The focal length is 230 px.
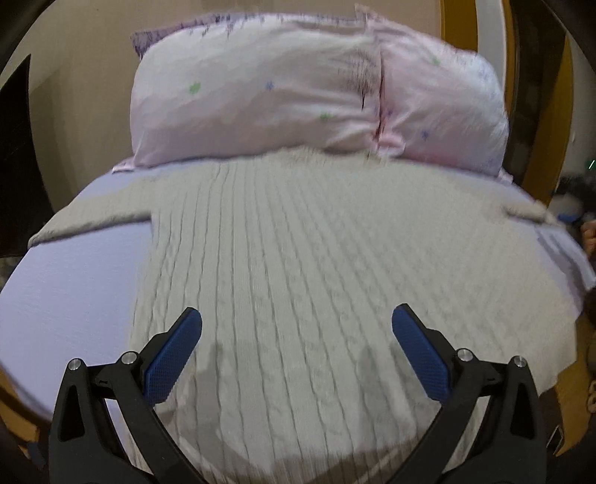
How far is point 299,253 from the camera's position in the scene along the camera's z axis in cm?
19.8

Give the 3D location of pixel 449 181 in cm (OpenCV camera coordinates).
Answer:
(30.1, -12.4, 36.4)

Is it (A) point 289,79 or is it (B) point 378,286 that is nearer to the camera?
(B) point 378,286

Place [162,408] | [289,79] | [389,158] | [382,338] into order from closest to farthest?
[162,408]
[382,338]
[289,79]
[389,158]

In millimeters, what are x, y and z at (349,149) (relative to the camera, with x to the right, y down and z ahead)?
(101, -178, 396)

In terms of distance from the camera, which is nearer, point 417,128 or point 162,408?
point 162,408

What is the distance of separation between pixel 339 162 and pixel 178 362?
1.225 ft

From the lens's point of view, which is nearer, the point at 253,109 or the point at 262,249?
the point at 262,249

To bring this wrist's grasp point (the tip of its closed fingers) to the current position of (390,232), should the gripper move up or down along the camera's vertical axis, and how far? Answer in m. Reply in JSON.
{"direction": "up", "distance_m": 0.049}

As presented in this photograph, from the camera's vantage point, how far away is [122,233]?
0.705 feet

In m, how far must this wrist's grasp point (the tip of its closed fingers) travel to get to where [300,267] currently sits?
0.058

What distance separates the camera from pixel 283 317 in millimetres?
149

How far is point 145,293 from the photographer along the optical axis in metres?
0.153

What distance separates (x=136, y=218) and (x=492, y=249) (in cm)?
44.3

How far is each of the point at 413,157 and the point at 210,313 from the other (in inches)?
18.67

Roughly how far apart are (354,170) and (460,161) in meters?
0.312

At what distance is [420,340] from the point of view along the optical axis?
7.9 centimetres

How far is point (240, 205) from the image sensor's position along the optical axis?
25.8cm

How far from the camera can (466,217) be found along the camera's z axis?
0.862 ft

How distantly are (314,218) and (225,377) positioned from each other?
0.579 feet

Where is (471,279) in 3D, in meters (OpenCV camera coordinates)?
(0.171, 0.033, 0.174)

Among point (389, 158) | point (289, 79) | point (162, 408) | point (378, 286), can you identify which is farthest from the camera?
point (389, 158)

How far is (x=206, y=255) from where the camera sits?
0.627 feet

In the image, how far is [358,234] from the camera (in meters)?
0.223

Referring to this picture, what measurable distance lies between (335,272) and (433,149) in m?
0.416

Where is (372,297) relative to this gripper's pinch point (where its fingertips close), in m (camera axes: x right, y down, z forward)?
(0.058, 0.004, 0.033)

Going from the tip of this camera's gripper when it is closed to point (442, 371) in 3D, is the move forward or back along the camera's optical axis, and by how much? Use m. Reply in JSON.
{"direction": "back", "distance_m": 0.071}
